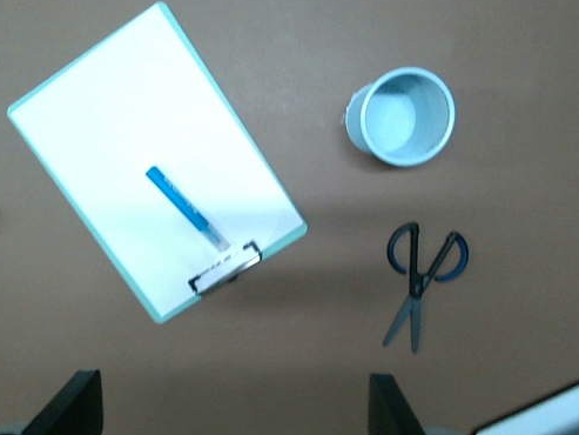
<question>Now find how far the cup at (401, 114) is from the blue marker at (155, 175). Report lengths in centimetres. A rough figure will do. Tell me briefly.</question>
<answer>Close to 29 cm.</answer>
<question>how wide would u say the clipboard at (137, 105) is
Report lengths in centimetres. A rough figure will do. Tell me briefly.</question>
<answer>Around 22 cm, I'd say.</answer>
